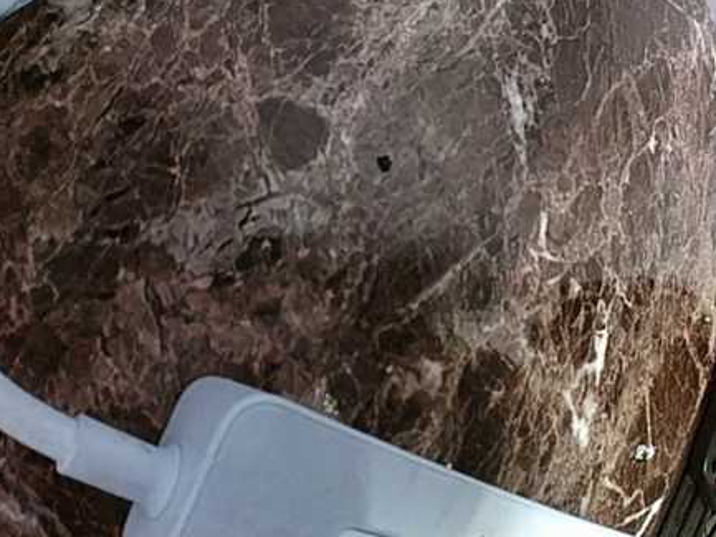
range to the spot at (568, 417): 17.8cm
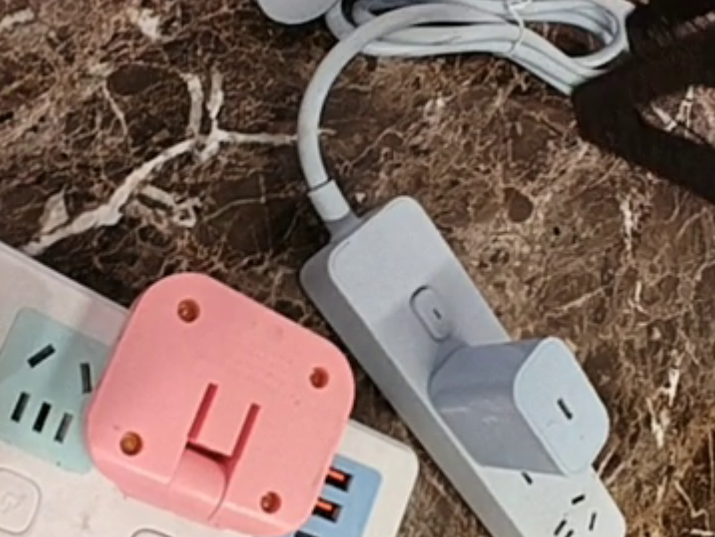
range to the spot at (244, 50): 23.9cm
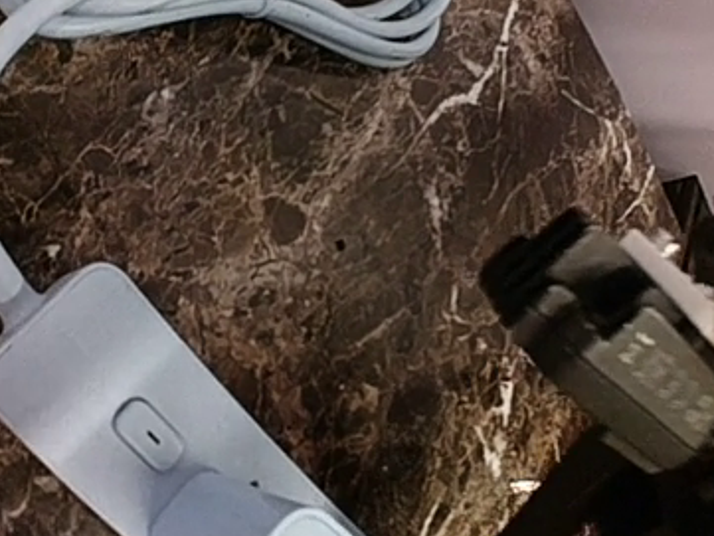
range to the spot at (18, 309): 14.1cm
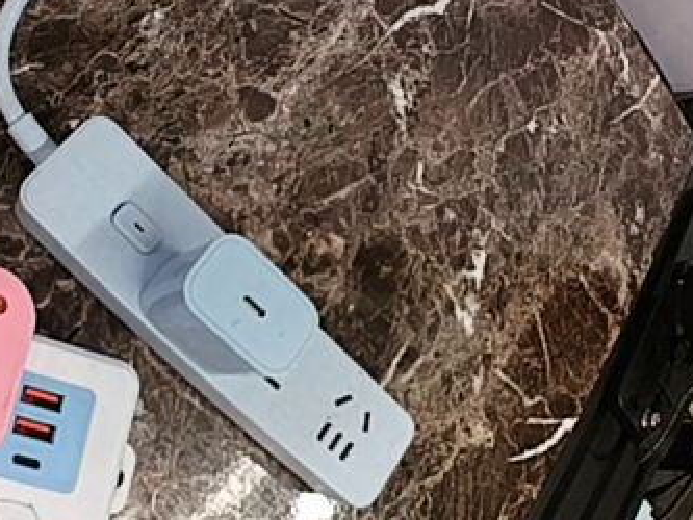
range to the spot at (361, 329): 30.7cm
